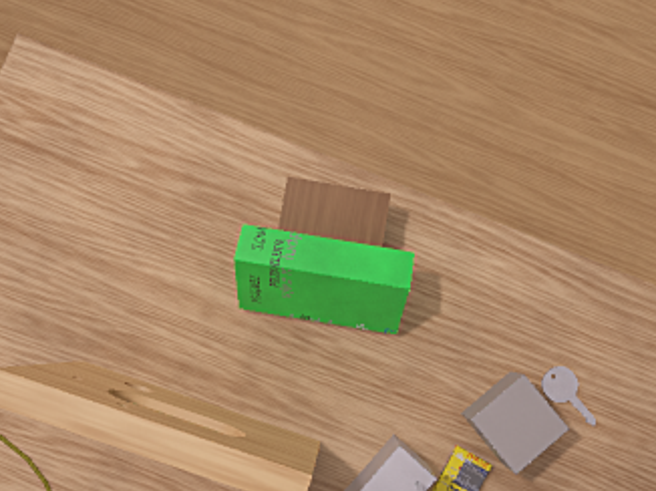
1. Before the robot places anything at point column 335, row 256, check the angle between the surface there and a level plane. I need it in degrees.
approx. 25°
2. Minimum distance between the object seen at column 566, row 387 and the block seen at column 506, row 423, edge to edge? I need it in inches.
approx. 0.4 inches
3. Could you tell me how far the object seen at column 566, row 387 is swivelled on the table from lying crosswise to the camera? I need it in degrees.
approx. 59°
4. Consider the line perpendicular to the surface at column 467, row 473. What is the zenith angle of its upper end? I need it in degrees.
approx. 0°
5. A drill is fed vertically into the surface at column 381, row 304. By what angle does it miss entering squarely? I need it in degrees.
approx. 65°
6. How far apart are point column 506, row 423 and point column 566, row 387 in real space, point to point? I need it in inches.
approx. 3.1 inches
